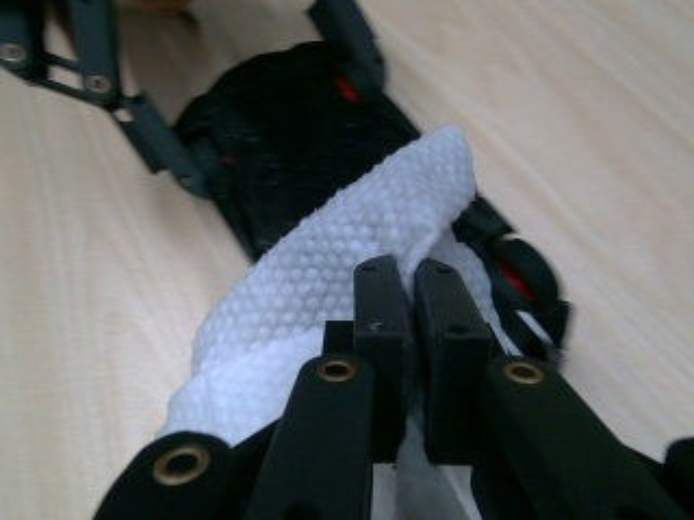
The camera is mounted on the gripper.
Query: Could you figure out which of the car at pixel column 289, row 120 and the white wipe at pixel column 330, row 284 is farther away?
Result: the car
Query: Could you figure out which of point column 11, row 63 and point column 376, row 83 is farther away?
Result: point column 376, row 83
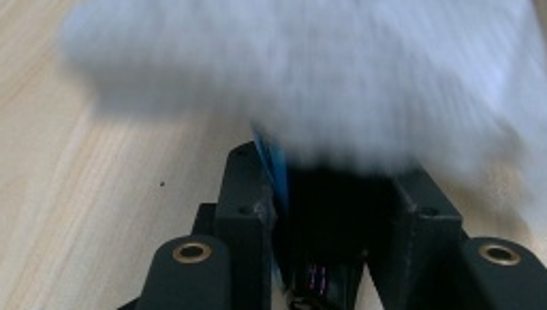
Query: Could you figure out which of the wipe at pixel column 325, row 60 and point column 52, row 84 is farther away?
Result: point column 52, row 84
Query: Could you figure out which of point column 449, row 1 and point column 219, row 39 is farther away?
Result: point column 449, row 1
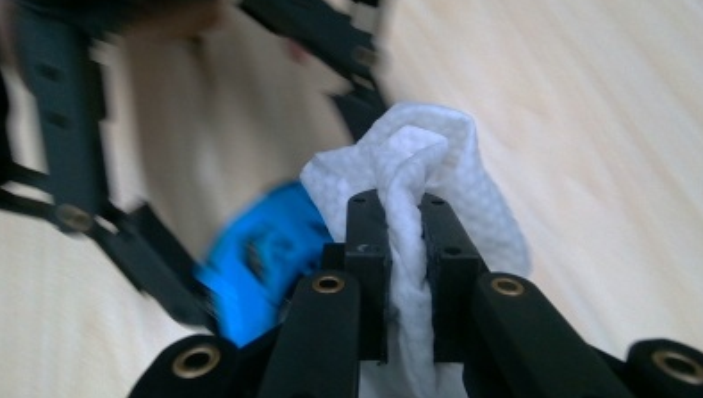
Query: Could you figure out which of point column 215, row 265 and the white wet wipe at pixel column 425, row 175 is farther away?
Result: point column 215, row 265
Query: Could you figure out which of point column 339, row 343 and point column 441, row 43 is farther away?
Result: point column 441, row 43
